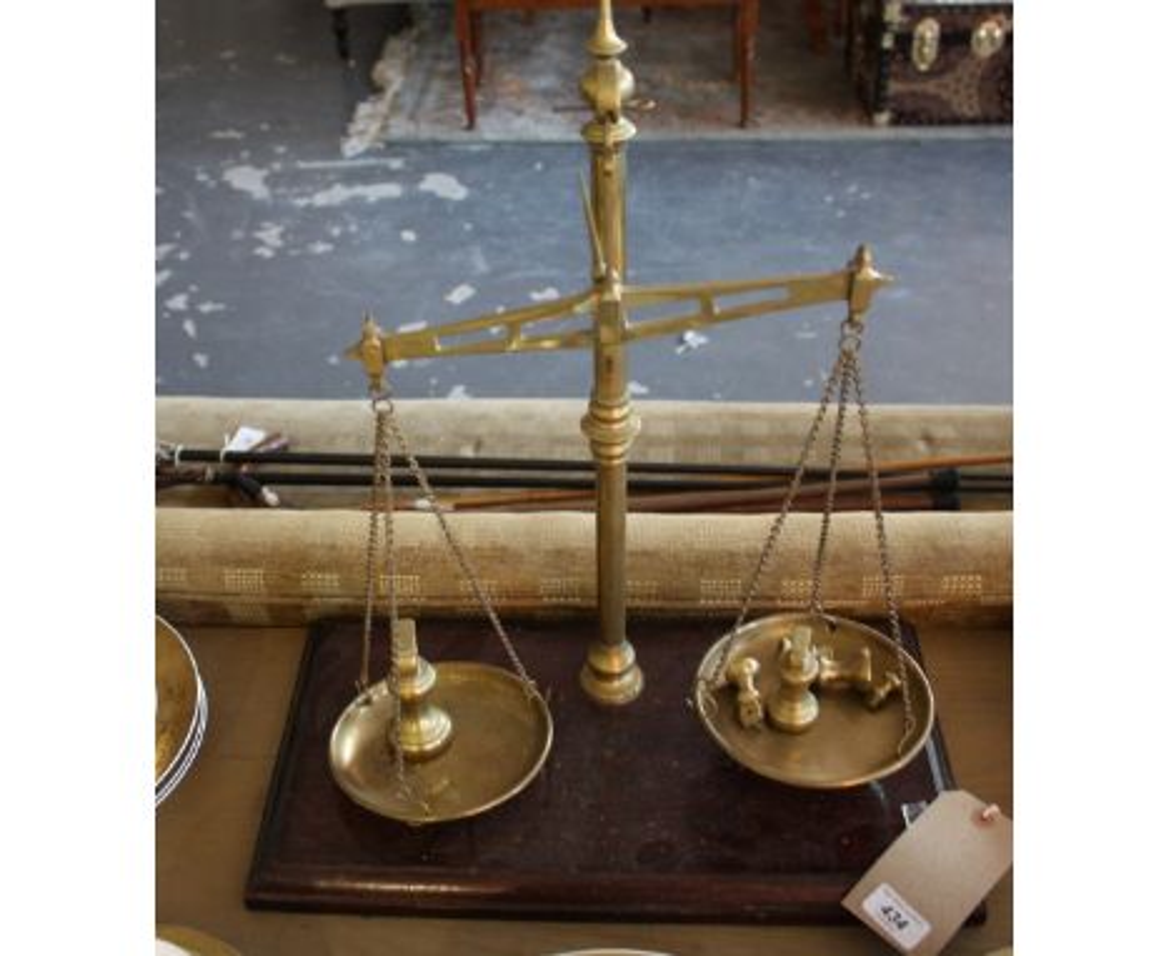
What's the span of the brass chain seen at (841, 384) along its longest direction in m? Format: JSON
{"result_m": 0.28}
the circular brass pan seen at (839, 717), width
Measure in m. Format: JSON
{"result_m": 0.16}
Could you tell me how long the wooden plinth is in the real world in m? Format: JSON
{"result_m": 0.46}
